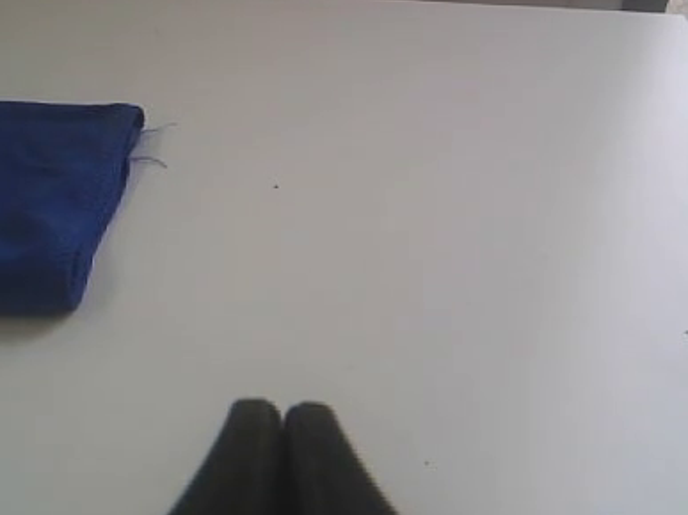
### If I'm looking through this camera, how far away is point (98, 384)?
roughly 34.2 cm

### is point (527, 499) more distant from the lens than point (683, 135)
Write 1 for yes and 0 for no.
0

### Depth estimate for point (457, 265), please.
roughly 42.2 cm

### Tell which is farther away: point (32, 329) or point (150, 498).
point (32, 329)

